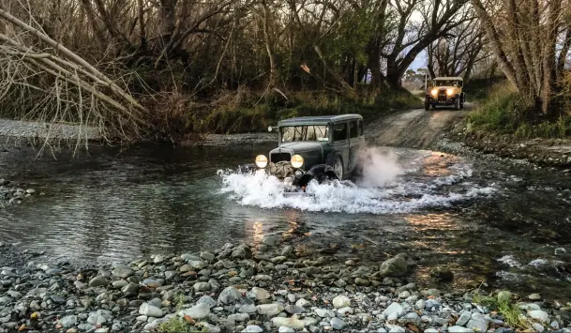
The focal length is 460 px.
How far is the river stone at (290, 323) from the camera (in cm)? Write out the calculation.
Endpoints: (271, 320), (305, 325)
True size ≈ 36.1 cm
Size in the image = sqrt((305 - 271)^2 + (325 - 320)^2) = 34 px
Depth = focal length * true size / size in the image = 460 * 36.1 / 34 = 488.4 cm
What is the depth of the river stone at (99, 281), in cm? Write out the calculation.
Endpoints: (88, 283), (108, 280)
True size ≈ 26.0 cm
Size in the image = sqrt((108 - 88)^2 + (283 - 280)^2) = 20 px
Depth = focal length * true size / size in the image = 460 * 26.0 / 20 = 598.0 cm
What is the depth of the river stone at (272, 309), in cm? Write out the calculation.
Endpoints: (257, 311), (284, 307)
True size ≈ 31.0 cm
Size in the image = sqrt((284 - 257)^2 + (311 - 307)^2) = 27 px
Depth = focal length * true size / size in the image = 460 * 31.0 / 27 = 528.1 cm
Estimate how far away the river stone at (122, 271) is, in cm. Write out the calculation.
Endpoints: (113, 269), (133, 273)
True size ≈ 29.0 cm
Size in the image = sqrt((133 - 113)^2 + (273 - 269)^2) = 20 px
Depth = focal length * true size / size in the image = 460 * 29.0 / 20 = 667.0 cm
